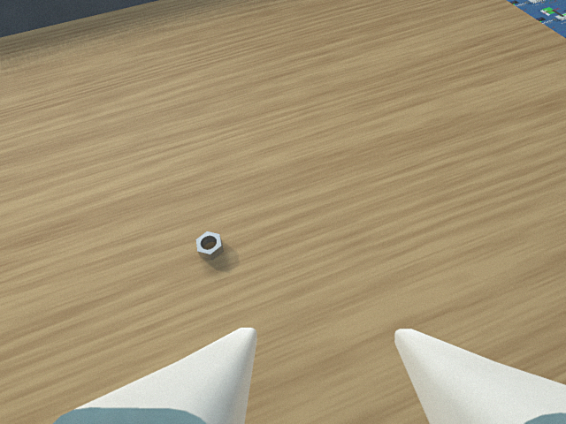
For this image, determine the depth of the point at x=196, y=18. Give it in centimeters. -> about 35.4cm
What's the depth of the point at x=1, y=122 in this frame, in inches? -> about 11.2in
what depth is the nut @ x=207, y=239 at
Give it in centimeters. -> about 20.9cm
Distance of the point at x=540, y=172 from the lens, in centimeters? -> about 22.6cm
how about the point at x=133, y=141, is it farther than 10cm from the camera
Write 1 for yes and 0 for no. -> 1
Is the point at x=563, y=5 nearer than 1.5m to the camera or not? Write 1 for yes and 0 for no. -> 0
